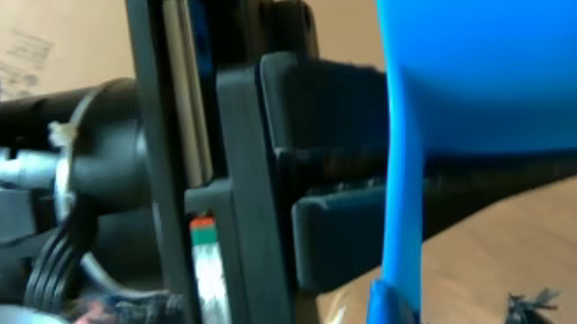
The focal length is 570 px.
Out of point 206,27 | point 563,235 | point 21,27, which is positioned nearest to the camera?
point 206,27

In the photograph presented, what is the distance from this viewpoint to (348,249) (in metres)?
0.114

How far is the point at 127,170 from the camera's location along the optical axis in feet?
0.426

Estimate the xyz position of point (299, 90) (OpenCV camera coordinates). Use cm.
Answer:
(0.2, -1.4, 11.2)

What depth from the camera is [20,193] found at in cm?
13.6

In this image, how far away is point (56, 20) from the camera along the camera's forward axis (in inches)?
29.79

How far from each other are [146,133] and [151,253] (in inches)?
1.15

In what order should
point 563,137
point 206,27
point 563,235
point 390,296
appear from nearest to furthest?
point 390,296 → point 563,137 → point 206,27 → point 563,235

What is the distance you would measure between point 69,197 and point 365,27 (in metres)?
0.755

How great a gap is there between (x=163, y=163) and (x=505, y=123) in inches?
2.70

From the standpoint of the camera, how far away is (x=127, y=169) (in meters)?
0.130

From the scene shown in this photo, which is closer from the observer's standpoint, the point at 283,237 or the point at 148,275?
the point at 283,237

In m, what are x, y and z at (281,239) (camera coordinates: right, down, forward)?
(-0.001, 0.015, 0.114)

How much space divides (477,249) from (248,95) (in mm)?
499

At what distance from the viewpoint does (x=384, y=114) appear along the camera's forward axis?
0.393 feet

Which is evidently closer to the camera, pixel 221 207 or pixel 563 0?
pixel 563 0

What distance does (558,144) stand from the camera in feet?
0.361

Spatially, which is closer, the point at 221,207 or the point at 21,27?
the point at 221,207

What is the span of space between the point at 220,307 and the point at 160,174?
2.9 cm

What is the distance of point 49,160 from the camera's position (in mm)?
139

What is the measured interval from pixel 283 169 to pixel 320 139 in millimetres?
10

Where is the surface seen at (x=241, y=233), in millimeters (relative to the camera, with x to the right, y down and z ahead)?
(-9, 14, 116)

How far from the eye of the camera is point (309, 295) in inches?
4.58
